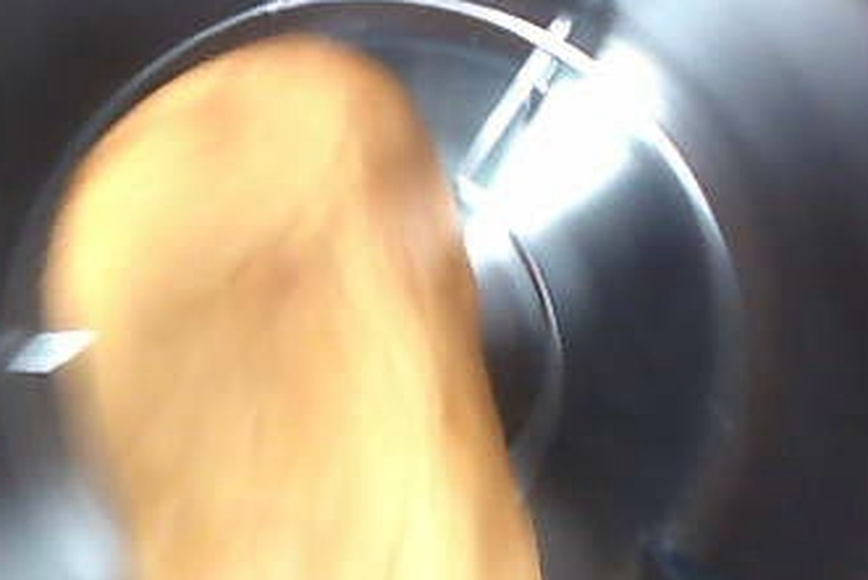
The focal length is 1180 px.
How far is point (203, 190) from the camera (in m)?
0.141
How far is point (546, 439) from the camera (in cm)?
21.9
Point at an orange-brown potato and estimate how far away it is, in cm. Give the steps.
Location: (289, 434)
Endpoints: (104, 484), (488, 390)
Size in pixels = sqrt((488 - 104)^2 + (484 - 390)^2) = 395 px
Real size ≈ 4.8 cm
Depth = focal length * real size / size in pixels = 1180 * 4.8 / 395 = 14.3 cm
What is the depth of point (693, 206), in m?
0.209
